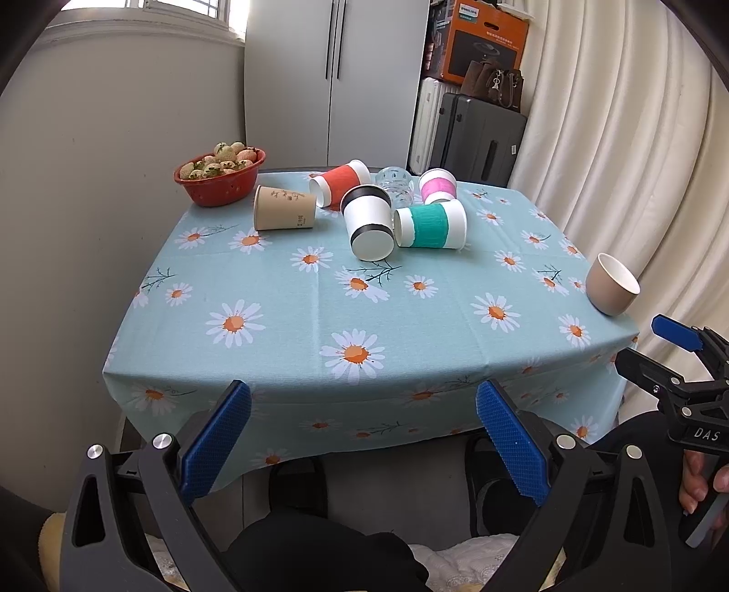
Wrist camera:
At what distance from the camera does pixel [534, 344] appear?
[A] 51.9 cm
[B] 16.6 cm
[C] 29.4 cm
C
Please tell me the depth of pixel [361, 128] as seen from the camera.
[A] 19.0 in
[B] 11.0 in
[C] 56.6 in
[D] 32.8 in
C
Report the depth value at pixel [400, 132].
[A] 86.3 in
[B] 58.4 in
B
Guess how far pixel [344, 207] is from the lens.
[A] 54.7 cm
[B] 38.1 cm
B
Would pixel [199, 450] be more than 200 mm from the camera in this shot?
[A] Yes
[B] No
B
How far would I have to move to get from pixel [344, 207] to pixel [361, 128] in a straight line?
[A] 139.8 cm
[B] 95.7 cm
A
